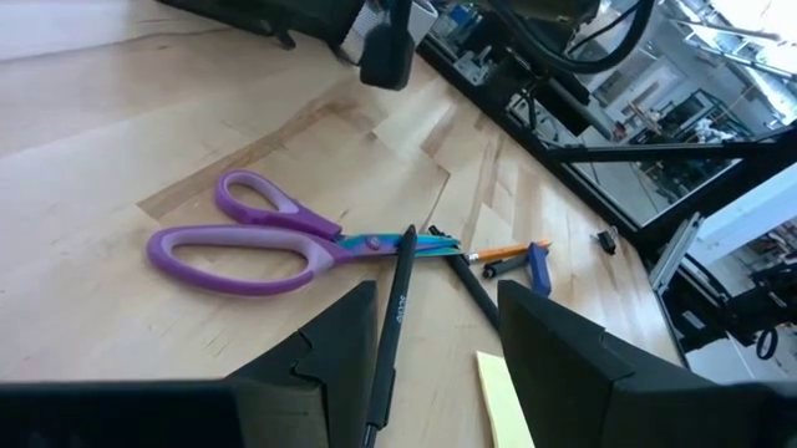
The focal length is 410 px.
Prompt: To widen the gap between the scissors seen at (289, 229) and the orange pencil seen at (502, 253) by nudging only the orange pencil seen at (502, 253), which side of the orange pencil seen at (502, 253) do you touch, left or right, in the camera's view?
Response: Left

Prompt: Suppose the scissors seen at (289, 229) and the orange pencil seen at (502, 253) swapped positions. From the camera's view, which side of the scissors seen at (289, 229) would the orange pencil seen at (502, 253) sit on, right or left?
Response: Left

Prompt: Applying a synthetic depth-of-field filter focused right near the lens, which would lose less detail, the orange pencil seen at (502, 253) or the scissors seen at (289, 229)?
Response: The scissors

